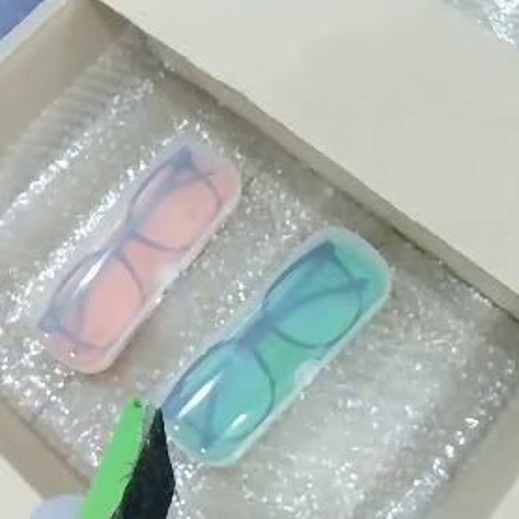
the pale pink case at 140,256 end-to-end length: 17.3 cm
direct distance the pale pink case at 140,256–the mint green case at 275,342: 11.5 cm
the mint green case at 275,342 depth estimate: 38.1 cm
